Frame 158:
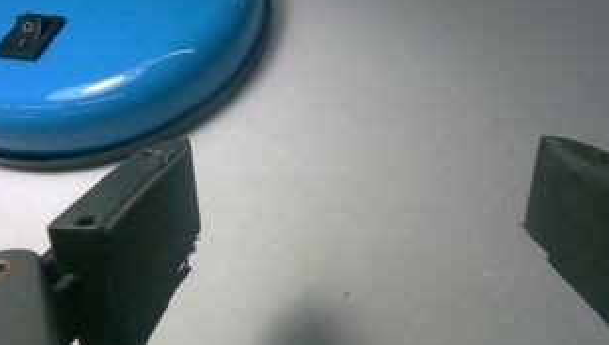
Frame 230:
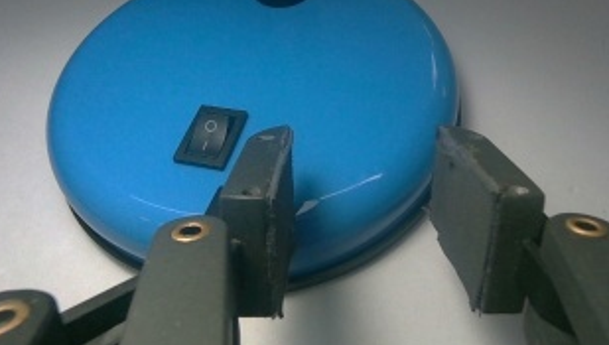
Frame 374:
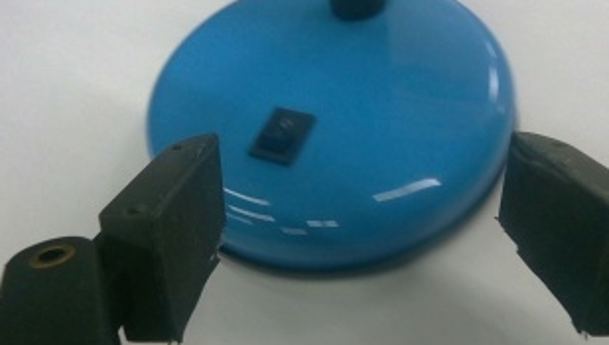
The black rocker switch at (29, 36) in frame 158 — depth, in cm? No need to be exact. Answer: 15
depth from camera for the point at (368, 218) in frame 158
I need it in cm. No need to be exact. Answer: 13
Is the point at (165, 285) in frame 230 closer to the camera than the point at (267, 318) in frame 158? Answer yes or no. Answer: yes
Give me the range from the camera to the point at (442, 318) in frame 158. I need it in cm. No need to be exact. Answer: 12
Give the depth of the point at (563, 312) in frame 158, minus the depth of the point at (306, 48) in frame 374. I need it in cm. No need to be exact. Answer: -5
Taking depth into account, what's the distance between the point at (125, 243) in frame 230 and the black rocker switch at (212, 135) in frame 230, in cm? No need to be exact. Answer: 4
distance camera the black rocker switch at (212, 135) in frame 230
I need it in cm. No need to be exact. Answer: 12
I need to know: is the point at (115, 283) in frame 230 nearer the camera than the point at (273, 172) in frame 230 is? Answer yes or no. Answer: no
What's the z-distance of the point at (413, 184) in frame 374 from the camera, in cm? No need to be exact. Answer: 13
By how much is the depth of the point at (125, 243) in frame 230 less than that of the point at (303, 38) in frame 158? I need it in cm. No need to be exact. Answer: 6
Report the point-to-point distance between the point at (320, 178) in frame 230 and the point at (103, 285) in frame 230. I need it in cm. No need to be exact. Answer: 7
